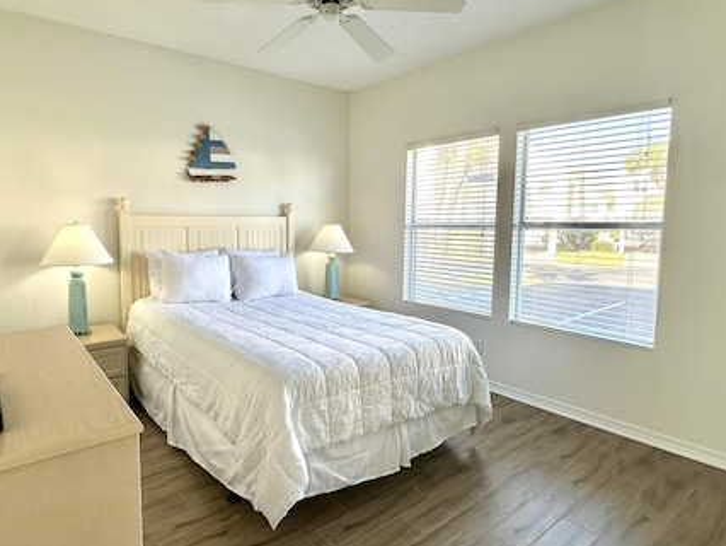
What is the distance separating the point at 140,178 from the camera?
3191mm

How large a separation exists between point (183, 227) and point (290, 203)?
44.7 inches

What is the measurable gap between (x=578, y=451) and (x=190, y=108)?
3.65 meters

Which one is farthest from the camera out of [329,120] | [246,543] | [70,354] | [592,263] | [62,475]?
[329,120]

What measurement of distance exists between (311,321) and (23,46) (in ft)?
8.66

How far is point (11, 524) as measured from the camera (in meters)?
0.71

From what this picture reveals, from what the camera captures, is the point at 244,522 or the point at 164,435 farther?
the point at 164,435

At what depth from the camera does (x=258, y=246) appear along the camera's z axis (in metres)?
3.95

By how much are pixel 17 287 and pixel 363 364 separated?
8.02 feet

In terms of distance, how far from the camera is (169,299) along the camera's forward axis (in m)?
3.01

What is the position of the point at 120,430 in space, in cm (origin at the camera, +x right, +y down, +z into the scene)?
(-48, 31, 82)

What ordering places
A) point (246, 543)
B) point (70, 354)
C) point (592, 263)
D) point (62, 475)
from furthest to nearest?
point (592, 263) → point (246, 543) → point (70, 354) → point (62, 475)

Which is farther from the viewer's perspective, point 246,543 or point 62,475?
point 246,543

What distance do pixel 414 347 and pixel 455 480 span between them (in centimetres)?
74

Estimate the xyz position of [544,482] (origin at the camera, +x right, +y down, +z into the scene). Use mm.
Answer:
(912, 1081, 2501)

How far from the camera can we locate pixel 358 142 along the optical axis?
4.58 meters

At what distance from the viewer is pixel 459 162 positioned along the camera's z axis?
12.5 feet

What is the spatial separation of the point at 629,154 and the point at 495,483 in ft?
7.00

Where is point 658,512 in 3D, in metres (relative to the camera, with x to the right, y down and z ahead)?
(1.34, 1.11, 2.33)

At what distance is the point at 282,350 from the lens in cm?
215

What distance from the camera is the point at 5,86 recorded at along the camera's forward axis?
2.51 metres

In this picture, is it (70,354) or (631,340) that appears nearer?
(70,354)

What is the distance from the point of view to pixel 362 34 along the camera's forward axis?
93.5 inches
